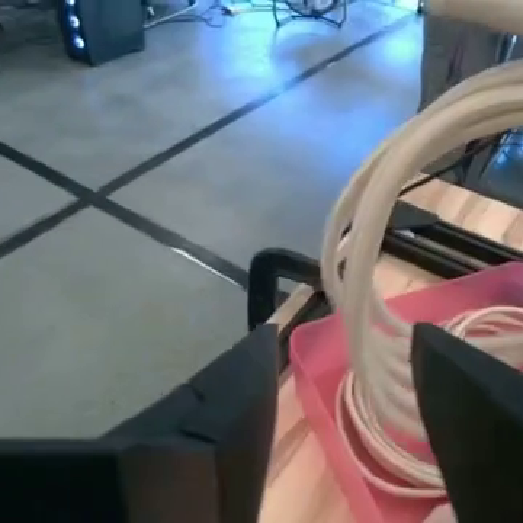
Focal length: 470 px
**Should the TCP slide left or right to align with the pink tray located at (507,284)?**
right

**Moving forward 42 cm along where it's aimed, does the hand stay short of the pink tray located at (507,284)? (Y/N)**
N

